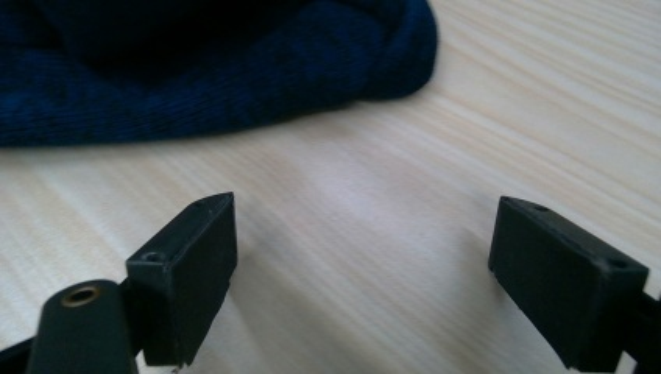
The depth of the point at (376, 217) is 11cm.
When the point at (247, 338) and the point at (396, 155) are compared by distance to the camera, the closer is the point at (247, 338).
When the point at (650, 179) and the point at (582, 58) are compared by distance to the camera, the closer is the point at (650, 179).
The picture puts the point at (309, 248) at a depth of 11cm.
The point at (251, 203) sits 12cm from the camera.
